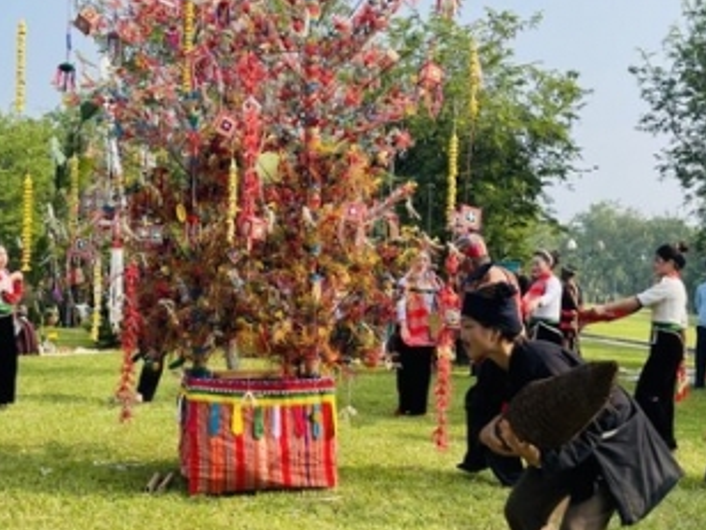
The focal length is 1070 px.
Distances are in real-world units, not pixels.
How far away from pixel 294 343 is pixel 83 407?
5442 millimetres

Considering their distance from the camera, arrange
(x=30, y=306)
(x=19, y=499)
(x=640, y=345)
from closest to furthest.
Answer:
1. (x=19, y=499)
2. (x=30, y=306)
3. (x=640, y=345)

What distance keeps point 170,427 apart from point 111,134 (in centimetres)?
384

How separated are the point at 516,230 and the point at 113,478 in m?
21.0

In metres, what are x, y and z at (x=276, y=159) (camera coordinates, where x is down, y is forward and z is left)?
(-0.72, 7.34, 0.53)

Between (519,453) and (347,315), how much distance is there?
3.33 metres

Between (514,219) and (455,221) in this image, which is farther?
(514,219)

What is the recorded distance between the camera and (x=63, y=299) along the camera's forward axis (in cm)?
2470

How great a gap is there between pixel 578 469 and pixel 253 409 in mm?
3262

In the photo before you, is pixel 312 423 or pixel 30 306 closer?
pixel 312 423

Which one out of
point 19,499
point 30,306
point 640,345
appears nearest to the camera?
point 19,499

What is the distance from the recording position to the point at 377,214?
7.74 metres

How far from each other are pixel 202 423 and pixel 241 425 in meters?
0.27

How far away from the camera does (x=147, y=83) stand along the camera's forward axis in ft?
25.0

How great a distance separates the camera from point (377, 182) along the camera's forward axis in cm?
775

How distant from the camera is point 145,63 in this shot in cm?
768

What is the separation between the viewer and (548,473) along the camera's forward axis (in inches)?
189

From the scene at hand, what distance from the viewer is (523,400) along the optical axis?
173 inches

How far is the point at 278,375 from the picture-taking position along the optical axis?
768cm

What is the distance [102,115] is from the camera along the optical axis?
790 centimetres

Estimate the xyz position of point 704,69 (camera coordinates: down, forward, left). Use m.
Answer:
(-5.45, 30.71, -9.83)

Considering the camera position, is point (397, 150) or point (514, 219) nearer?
point (397, 150)

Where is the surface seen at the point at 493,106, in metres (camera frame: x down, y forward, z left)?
(-3.83, 26.35, -3.41)
